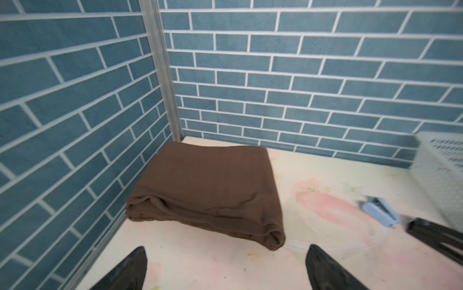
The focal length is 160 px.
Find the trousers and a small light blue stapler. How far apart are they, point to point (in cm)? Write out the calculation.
Trousers: at (208, 185), depth ≈ 41.2 cm
Small light blue stapler: at (380, 211), depth ≈ 36.3 cm
Gap in the image plane ≈ 39.6 cm
Depth gap = 41.2 - 36.3 = 4.9 cm
Distance = sqrt(gap in the image plane^2 + depth gap^2) = sqrt(39.6^2 + 4.9^2) = 39.9 cm
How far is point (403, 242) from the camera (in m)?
0.336
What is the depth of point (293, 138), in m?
0.550
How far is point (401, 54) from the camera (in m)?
0.365
